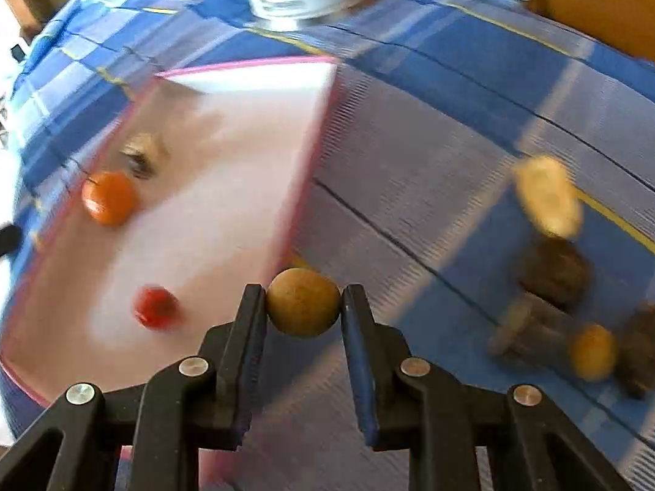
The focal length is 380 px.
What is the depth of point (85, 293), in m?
0.234
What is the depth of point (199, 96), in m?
0.341
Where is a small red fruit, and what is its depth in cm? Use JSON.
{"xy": [156, 307], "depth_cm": 19.0}
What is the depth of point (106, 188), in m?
0.248
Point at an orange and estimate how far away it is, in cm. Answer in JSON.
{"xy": [108, 191], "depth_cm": 24.8}
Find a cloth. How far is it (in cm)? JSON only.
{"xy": [458, 83], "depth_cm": 27.6}
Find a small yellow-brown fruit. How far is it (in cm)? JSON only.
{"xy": [302, 298], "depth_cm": 10.7}
